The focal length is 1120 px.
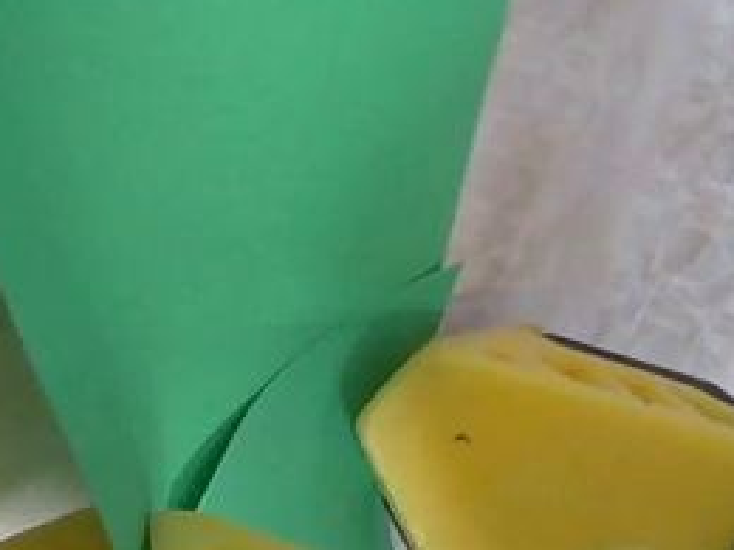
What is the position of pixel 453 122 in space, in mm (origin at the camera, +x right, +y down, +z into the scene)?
(11, -20, 147)

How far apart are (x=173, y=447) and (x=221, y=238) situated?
0.023 m

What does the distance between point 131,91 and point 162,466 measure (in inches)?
1.67

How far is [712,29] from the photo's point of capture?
24.3cm

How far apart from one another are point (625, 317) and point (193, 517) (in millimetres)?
202

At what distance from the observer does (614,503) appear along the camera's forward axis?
0.145 meters

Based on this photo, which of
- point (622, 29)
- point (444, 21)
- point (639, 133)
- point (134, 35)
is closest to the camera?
point (134, 35)

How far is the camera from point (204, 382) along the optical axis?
0.385 feet

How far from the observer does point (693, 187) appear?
0.934ft

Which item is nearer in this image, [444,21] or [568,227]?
[444,21]

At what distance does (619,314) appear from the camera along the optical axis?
0.270m

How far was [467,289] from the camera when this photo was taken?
180 millimetres

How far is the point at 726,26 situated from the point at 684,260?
0.246 feet

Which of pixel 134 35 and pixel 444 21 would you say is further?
pixel 444 21

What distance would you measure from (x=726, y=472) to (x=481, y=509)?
0.030 metres

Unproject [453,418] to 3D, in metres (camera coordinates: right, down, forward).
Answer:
(0.010, 0.017, 0.140)

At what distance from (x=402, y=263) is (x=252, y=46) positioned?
2.08 inches

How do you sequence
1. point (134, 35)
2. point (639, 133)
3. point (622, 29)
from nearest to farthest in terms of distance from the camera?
point (134, 35)
point (622, 29)
point (639, 133)

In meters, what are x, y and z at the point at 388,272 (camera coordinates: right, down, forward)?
(0.002, -0.001, 0.146)

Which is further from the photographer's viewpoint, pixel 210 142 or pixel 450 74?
pixel 450 74

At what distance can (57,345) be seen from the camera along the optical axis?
9.5 centimetres

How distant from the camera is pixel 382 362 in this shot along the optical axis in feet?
0.503

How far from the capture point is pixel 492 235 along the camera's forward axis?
0.592ft
